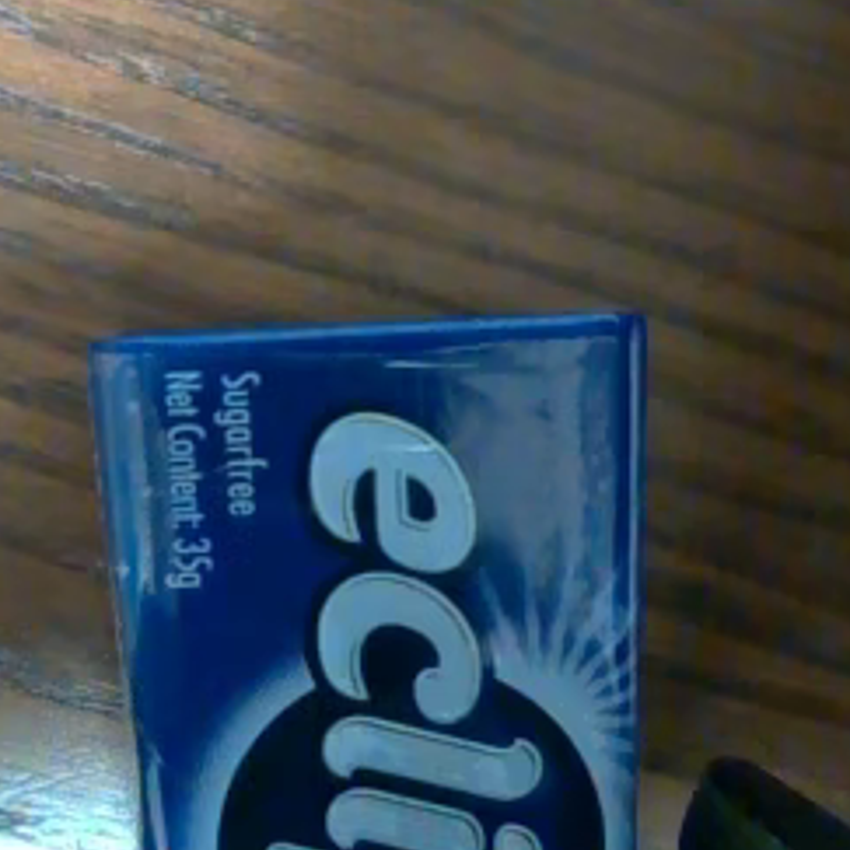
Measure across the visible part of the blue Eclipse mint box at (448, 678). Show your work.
Real size ≈ 3.5 cm
Edge pixels: (127, 678), (634, 678)
Apparent size = 634 - 127 = 507 px
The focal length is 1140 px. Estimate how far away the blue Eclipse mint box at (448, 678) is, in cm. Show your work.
Depth = focal length * real size / apparent size = 1140 * 3.5 / 507 = 7.9 cm
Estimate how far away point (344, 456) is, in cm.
7.6
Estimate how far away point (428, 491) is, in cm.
7.6
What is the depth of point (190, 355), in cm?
7.5
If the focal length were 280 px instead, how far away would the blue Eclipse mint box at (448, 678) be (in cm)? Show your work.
Depth = focal length * real size / apparent size = 280 * 3.5 / 507 = 1.9 cm
